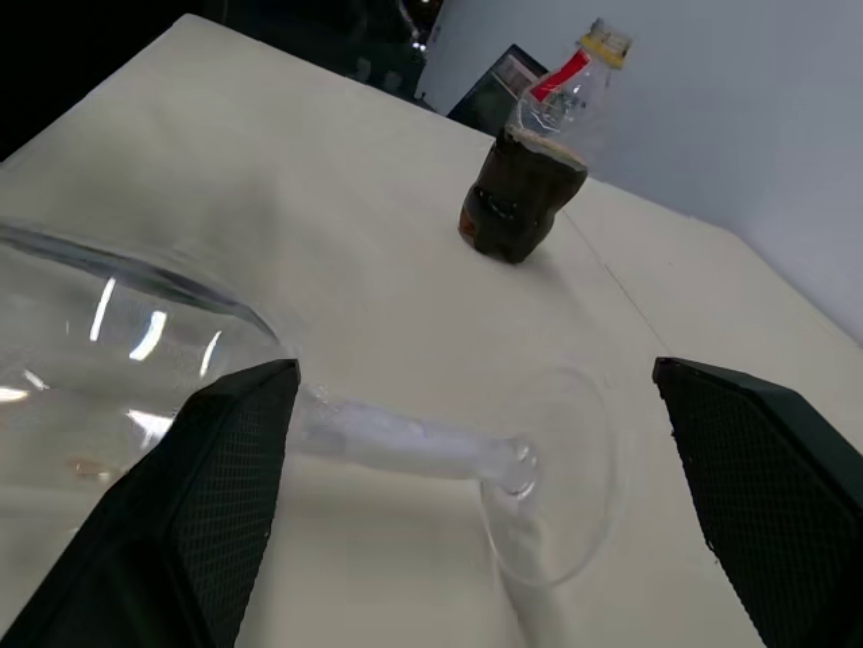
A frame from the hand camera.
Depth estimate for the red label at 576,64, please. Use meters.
It's about 0.303 meters away.
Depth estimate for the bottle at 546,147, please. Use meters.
It's about 0.315 meters away.
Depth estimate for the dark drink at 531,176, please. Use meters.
It's about 0.326 meters away.
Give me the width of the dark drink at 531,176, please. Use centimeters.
The dark drink at 531,176: about 5.6 centimeters.
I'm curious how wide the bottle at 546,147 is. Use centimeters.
I'd estimate 5.8 centimeters.
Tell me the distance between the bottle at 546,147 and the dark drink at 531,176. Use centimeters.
It comes to 1.9 centimeters.
